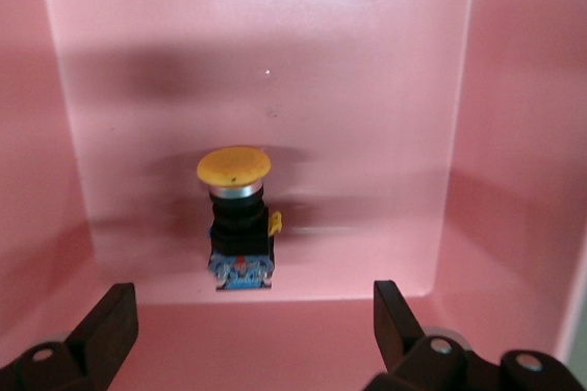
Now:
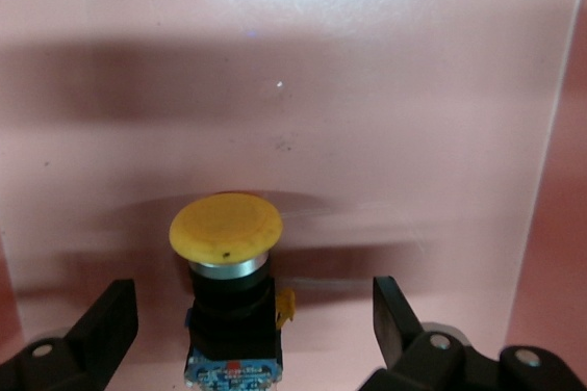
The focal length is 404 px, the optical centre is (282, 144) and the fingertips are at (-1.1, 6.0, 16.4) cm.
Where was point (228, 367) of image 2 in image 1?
[237, 261]
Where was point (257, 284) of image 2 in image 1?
[254, 203]
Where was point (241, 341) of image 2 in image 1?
[245, 243]
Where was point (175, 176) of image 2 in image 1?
[199, 136]
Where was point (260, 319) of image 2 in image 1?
[257, 228]
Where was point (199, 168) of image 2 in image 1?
[215, 130]
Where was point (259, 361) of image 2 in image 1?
[258, 257]
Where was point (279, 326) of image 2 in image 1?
[270, 233]
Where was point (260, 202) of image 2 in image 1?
[256, 151]
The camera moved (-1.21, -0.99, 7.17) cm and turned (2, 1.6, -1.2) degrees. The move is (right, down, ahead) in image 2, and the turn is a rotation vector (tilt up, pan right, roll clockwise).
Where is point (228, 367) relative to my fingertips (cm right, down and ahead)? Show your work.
Same point in image 1: (237, 261)
Lens distortion: small
Corrected for the turn = (237, 261) rotated by (-2, -1.6, 1.2) degrees = (222, 276)
Parallax in y = 276 - 367 = -91 px
Pixels from centre = 276 - 144 = 132 px
Depth = (focal length * move down - pixels from centre * move ahead) / parallax = (404 * (-0.99) - 132 * 7.17) / (-91) = (-399.96 - 946.44) / (-91) = -1346.4 / (-91) = 14.8 cm
Right of the camera = (x - centre x) * depth / focal length = (228 - 282) * 14.8 / 404 = -2.0 cm
Down from the camera = (y - centre y) * depth / focal length = (367 - 144) * 14.8 / 404 = 8.2 cm
Offset = (right, down, depth) - fingertips = (-2.0, 8.2, 14.8) - (-1.1, 6.0, 16.4) = (-0.9, 2.2, -1.6) cm
Between the fingers? no
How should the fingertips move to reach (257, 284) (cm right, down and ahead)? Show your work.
Same point in image 1: (254, 203)
Lens distortion: small
Corrected for the turn = (254, 203) rotated by (-2, -1.6, 1.2) degrees = (241, 217)
Parallax in y = 217 - 284 = -67 px
Pixels from centre = 217 - 144 = 73 px
Depth = (focal length * move down - pixels from centre * move ahead) / parallax = (404 * (-0.99) - 73 * 7.17) / (-67) = (-399.96 - 523.41) / (-67) = -923.37 / (-67) = 13.8 cm
Right of the camera = (x - centre x) * depth / focal length = (257 - 282) * 13.8 / 404 = -0.9 cm
Down from the camera = (y - centre y) * depth / focal length = (284 - 144) * 13.8 / 404 = 4.8 cm
Offset = (right, down, depth) - fingertips = (-0.9, 4.8, 13.8) - (-1.1, 6.0, 16.4) = (0.2, -1.2, -2.6) cm
Between the fingers? maybe
